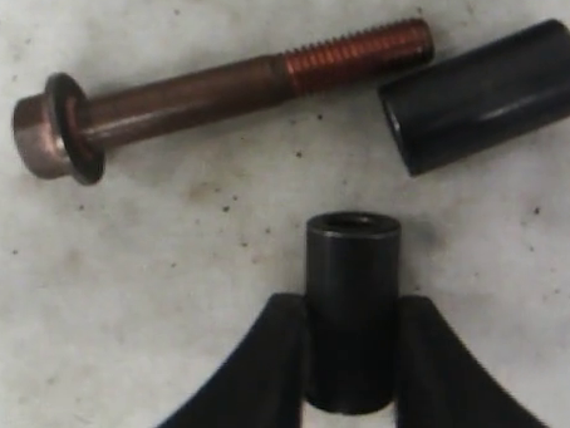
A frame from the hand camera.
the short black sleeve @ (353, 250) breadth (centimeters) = 1.6
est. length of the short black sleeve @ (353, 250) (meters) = 0.035
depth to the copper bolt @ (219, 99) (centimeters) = 11.0
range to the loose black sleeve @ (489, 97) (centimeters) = 10.5
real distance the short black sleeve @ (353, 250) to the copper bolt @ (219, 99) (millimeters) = 36
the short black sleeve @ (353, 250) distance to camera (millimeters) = 104
